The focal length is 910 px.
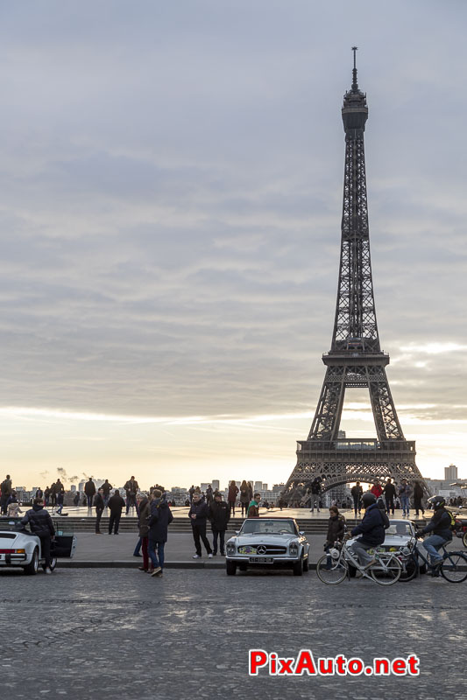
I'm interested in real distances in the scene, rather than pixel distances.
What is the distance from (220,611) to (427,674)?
4.82 metres

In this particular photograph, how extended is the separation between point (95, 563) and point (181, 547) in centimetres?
608

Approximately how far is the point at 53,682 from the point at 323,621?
4709mm

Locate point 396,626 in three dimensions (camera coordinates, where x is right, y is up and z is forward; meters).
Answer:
(2.00, -3.41, 11.12)

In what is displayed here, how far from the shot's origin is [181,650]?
30.7 feet

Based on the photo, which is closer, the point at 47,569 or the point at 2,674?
the point at 2,674

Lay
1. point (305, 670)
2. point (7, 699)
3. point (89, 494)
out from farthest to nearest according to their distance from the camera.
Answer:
point (89, 494), point (305, 670), point (7, 699)

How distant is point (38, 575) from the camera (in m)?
18.7

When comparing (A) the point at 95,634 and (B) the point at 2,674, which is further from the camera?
(A) the point at 95,634

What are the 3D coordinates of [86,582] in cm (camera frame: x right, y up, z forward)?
(-276, -436, 1695)

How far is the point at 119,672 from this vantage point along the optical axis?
27.0 feet

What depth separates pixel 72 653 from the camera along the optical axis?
915 centimetres

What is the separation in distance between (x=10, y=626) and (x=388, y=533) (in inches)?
423

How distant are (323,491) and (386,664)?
2717 inches

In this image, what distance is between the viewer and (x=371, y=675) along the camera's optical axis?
8.33 m

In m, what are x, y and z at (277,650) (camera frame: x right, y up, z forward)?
(0.45, -3.12, 9.38)

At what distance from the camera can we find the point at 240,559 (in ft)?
60.7

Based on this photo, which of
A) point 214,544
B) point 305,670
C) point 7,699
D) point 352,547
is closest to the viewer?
point 7,699

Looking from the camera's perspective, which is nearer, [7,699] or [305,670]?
[7,699]

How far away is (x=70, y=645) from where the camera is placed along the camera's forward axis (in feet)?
31.6

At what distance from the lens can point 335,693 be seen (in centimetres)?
759

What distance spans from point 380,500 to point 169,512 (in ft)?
14.0

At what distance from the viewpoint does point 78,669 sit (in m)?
8.33
